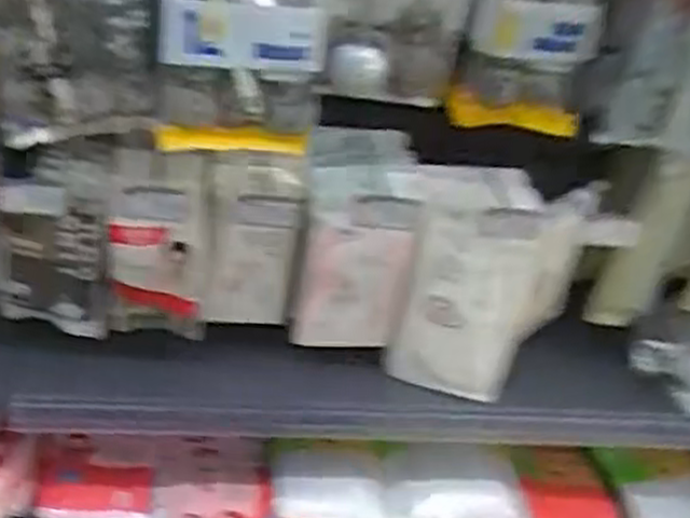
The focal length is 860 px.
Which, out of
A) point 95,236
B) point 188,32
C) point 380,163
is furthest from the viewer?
point 380,163

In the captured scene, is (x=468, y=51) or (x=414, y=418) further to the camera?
(x=414, y=418)

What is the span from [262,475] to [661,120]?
0.775 m

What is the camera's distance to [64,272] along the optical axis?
1.127 metres

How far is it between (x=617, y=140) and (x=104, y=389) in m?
0.752

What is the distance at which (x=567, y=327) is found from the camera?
1.408m

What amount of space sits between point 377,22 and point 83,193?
0.401m

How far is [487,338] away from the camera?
4.087 feet

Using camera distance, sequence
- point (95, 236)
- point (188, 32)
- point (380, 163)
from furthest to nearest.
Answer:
point (380, 163) → point (95, 236) → point (188, 32)

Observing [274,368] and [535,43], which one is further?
[274,368]

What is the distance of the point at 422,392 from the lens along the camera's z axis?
127.8 cm

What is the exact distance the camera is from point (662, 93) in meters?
1.082

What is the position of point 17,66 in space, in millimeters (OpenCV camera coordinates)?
(-348, -203, 912)

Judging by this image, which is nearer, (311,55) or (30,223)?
(311,55)

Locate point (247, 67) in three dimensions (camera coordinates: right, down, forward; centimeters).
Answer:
(-10.7, -20.2, 95.1)

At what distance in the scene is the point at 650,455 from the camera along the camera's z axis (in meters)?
1.485

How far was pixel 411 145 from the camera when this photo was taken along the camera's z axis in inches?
49.75

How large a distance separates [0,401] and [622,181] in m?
0.902

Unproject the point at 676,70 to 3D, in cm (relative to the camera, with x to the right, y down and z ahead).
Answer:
(37.0, -20.7, 106.0)

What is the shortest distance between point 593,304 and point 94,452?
32.94 inches

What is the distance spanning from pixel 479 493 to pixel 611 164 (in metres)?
0.543

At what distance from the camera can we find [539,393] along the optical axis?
4.303 feet

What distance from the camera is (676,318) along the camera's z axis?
1.347 meters
